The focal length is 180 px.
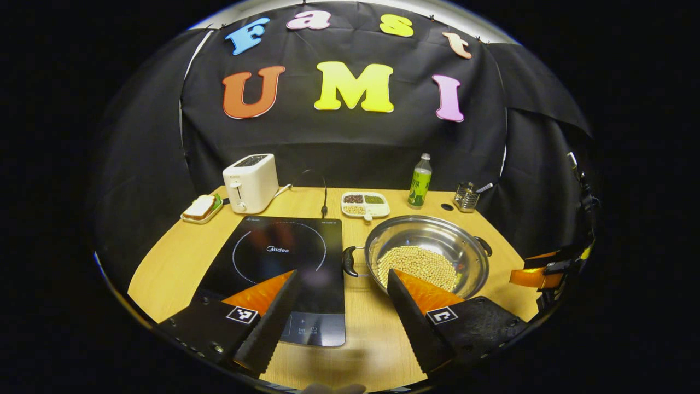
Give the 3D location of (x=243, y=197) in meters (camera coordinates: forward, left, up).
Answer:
(0.458, 0.314, 0.007)

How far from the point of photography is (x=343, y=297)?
224mm

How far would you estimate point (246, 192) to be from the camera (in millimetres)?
454

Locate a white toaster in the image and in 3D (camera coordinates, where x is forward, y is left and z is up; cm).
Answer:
[250,182], at (45.0, 28.3, 5.5)

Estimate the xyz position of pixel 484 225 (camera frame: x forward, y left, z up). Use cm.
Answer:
(44.9, -45.6, -9.8)

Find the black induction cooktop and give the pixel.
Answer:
(285,257)

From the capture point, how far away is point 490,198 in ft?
2.477

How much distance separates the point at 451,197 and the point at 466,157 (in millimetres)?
298

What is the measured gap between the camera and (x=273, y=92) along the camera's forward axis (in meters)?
0.571

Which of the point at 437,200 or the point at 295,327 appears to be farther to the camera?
the point at 437,200

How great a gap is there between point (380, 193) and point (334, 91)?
52.8cm

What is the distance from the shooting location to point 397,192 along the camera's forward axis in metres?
0.680

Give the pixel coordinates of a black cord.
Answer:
(325, 210)

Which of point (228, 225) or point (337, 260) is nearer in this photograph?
point (337, 260)

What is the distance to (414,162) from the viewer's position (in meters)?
0.758

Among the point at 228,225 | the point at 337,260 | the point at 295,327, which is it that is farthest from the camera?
the point at 228,225

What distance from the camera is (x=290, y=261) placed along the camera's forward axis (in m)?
0.288

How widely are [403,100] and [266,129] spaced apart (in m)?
0.618

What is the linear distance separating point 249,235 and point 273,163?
13.97 inches

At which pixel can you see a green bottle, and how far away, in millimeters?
[420,181], 510 millimeters

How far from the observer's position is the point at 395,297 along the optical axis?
11.3 cm

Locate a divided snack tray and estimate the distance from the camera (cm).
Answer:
(365, 204), 57.2 cm

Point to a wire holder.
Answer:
(466,197)
